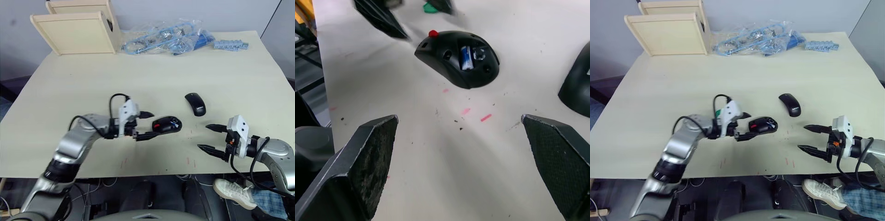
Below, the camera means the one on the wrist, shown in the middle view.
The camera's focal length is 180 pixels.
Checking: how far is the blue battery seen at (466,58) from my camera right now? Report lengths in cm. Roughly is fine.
18 centimetres
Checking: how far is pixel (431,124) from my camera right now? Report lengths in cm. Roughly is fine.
17 centimetres
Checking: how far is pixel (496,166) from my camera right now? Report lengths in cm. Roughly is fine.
13 centimetres
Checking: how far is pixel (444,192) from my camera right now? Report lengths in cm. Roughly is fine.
13 centimetres
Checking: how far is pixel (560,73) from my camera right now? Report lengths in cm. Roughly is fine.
18 centimetres
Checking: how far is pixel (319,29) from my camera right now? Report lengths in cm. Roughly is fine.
37 centimetres
